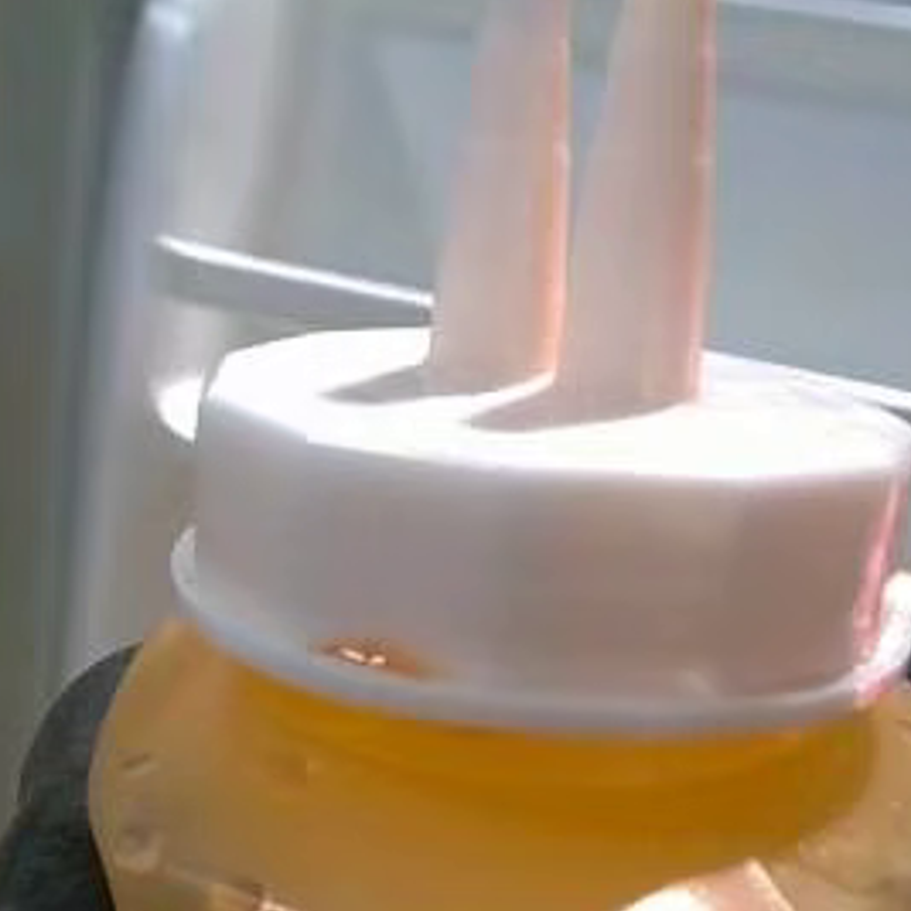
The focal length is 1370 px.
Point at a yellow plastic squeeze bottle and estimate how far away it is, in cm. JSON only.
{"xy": [547, 837], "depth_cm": 5.9}
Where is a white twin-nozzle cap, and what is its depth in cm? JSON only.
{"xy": [527, 513], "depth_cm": 5.6}
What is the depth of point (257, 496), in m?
0.06
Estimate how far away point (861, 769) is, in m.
0.07
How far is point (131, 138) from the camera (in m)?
0.38
